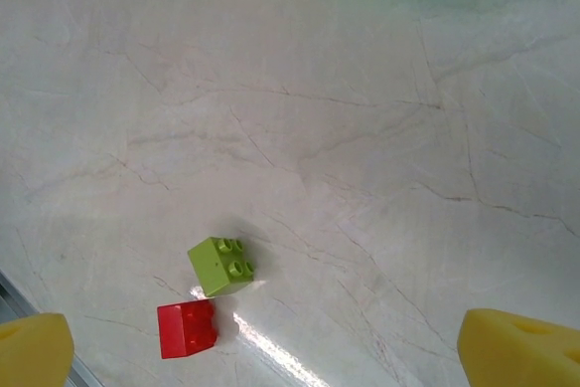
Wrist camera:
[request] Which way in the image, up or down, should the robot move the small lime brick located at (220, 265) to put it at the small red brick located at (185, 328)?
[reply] down
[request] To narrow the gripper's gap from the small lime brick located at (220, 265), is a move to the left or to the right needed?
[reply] left
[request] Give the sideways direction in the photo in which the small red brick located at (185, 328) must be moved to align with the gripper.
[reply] right
